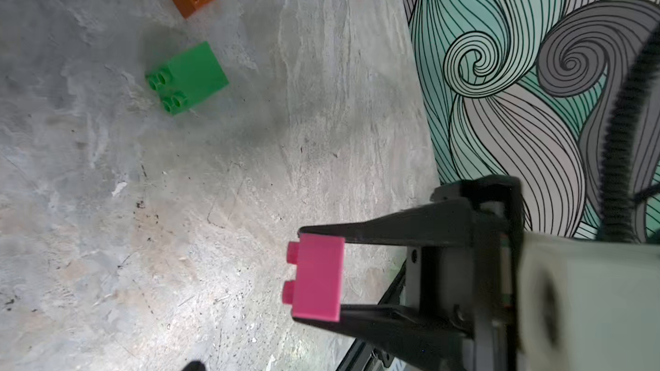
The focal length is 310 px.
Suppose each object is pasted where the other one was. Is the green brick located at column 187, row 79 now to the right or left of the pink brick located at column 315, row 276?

Right.

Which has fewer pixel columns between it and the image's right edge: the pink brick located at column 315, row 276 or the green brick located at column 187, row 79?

The pink brick.

